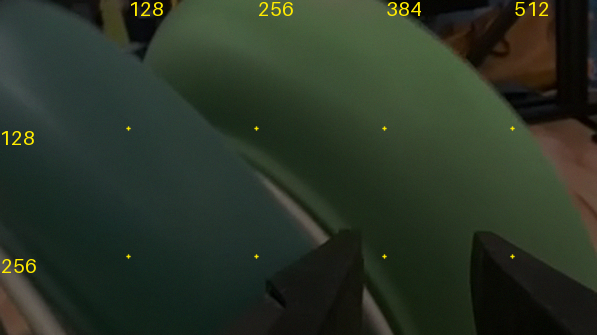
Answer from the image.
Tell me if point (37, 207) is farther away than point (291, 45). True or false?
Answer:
false
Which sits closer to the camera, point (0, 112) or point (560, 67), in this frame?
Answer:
point (0, 112)
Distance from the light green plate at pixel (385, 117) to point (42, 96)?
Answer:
roughly 0.068 meters
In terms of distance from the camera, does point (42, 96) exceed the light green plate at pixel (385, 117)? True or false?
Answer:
false
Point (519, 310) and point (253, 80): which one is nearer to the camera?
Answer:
point (519, 310)
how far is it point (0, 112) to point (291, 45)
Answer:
roughly 0.061 meters
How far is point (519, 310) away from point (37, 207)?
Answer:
roughly 0.084 meters
